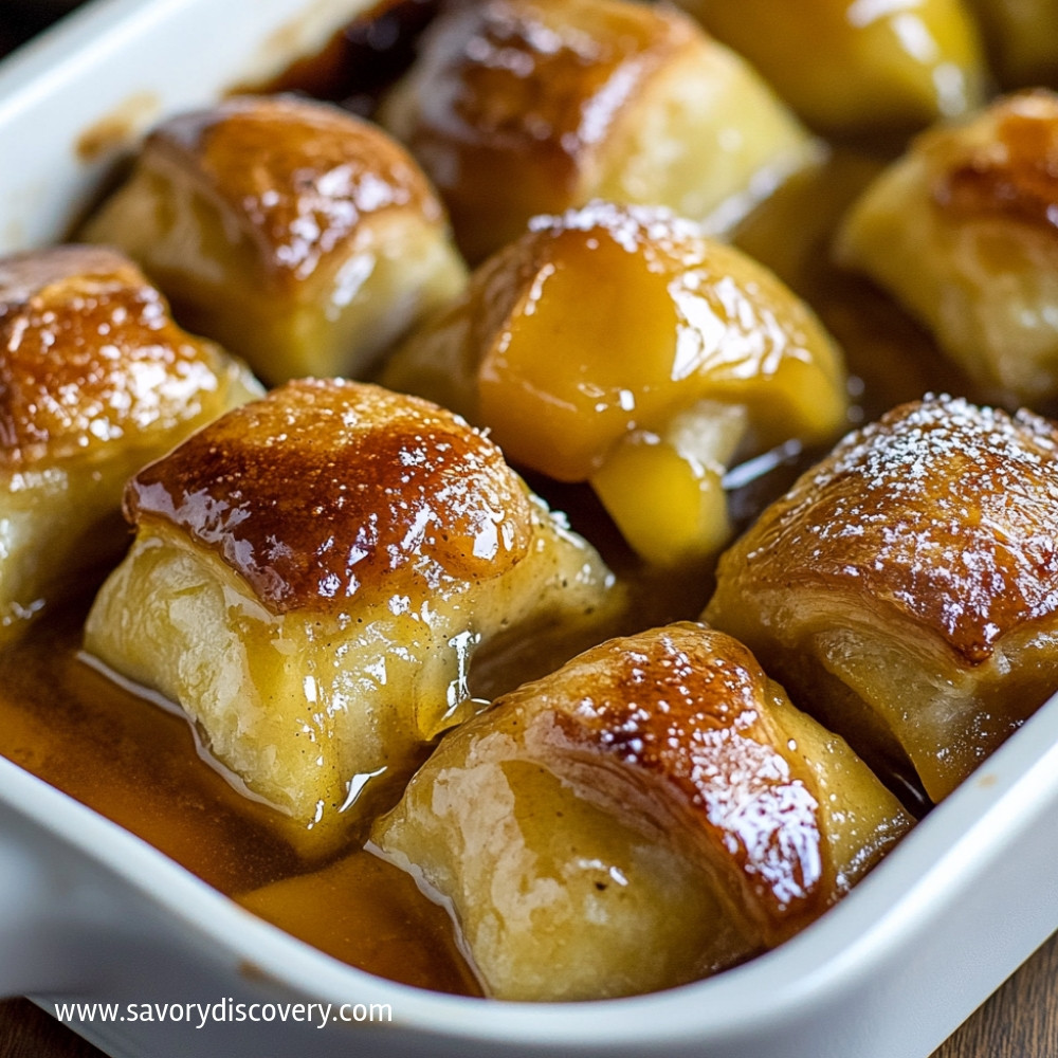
How far off is the golden brown pastry @ [639, 822] from the glossy pastry top @ [624, 342]?
The glossy pastry top @ [624, 342] and the golden brown pastry @ [639, 822] are 10.6cm apart.
Checking: how far is the glossy pastry top @ [624, 342] from my camera right now?
The estimated depth of the glossy pastry top @ [624, 342] from the camera is 41.0cm.
I'm trying to figure out if the surface at [1047, 162] or the golden brown pastry @ [639, 822] is closer to the camera. Which?
Of the surface at [1047, 162] and the golden brown pastry @ [639, 822], nearest the camera position is the golden brown pastry @ [639, 822].
Depth to the surface at [888, 437], please.
The camera depth at the surface at [888, 437] is 39.5cm.
The surface at [943, 434] — depth?
The depth of the surface at [943, 434] is 39.0cm.
